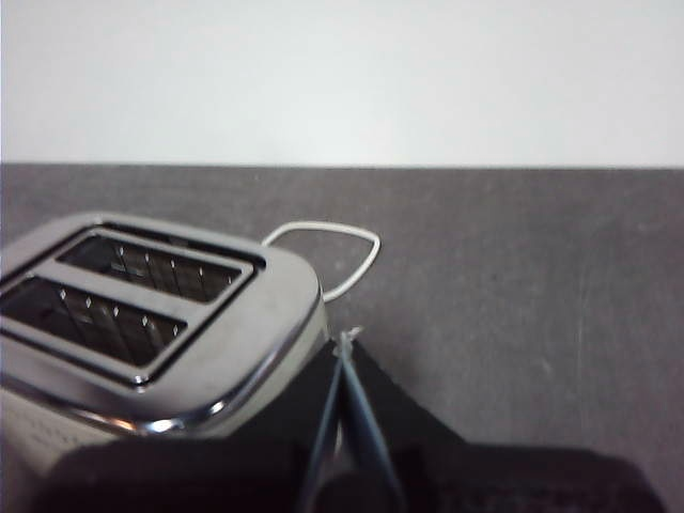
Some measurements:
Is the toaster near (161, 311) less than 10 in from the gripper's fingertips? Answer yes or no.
yes
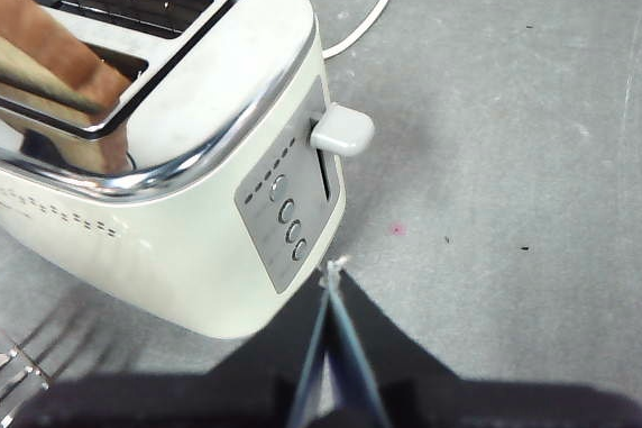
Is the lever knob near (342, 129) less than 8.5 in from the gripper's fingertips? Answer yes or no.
yes
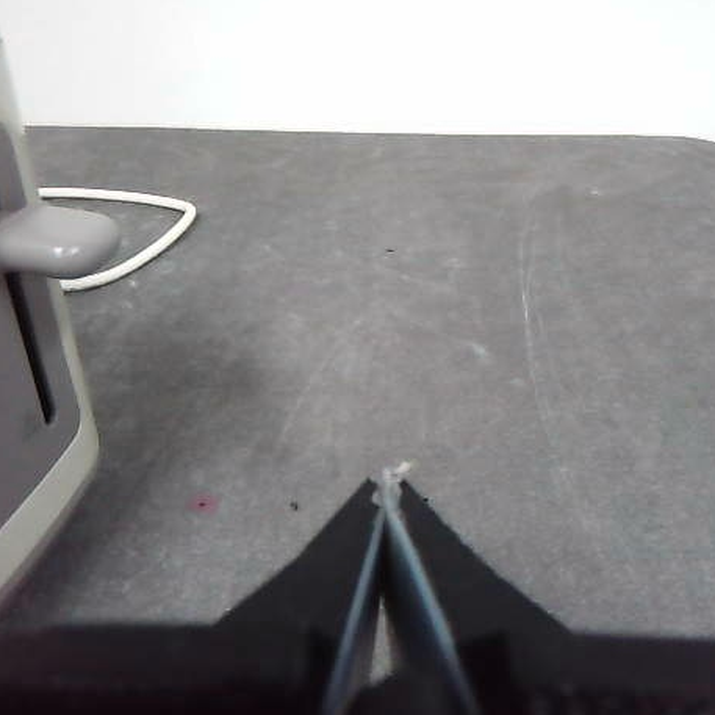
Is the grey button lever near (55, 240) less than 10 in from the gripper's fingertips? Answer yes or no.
yes
